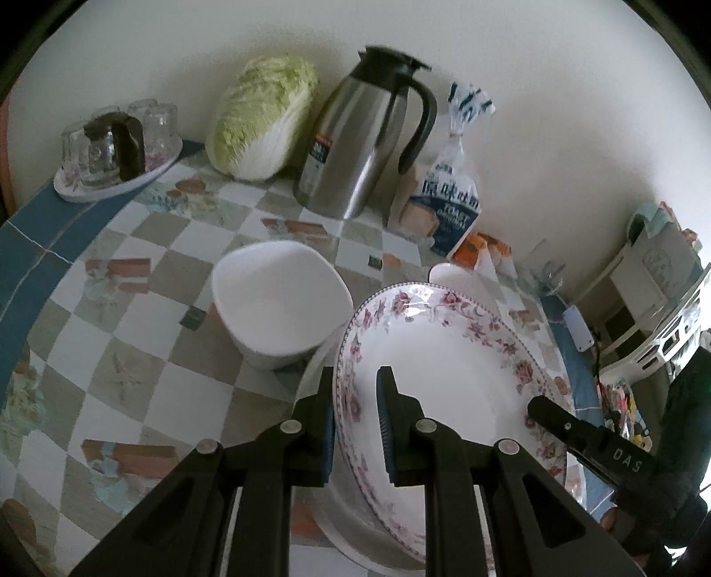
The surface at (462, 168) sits 36 cm from the camera.
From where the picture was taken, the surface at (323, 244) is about 36 cm away.
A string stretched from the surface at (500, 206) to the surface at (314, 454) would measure 59 cm.
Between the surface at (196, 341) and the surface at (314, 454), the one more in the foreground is the surface at (314, 454).
